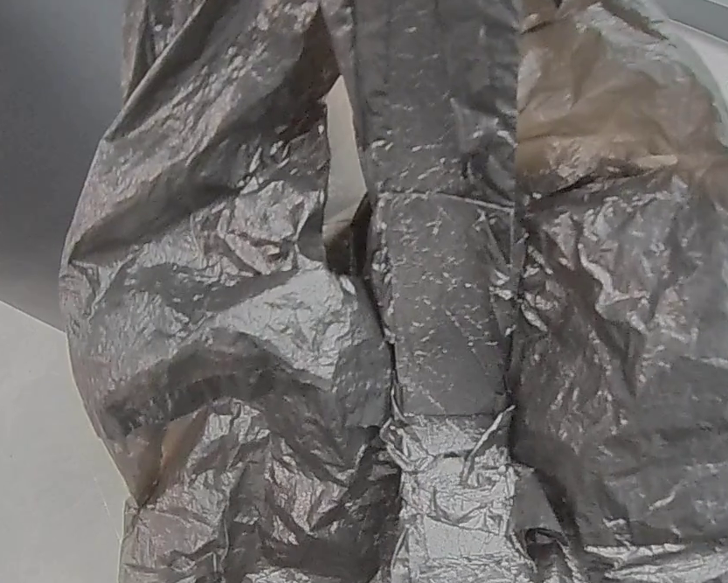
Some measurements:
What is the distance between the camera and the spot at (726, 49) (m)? Depth: 0.394m.
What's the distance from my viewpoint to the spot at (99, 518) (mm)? About 457mm.
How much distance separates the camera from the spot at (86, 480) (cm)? The depth is 49.7cm.
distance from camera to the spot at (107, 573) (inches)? The depth is 16.1in.
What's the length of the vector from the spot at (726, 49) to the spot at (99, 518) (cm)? Looks like 88.5cm.
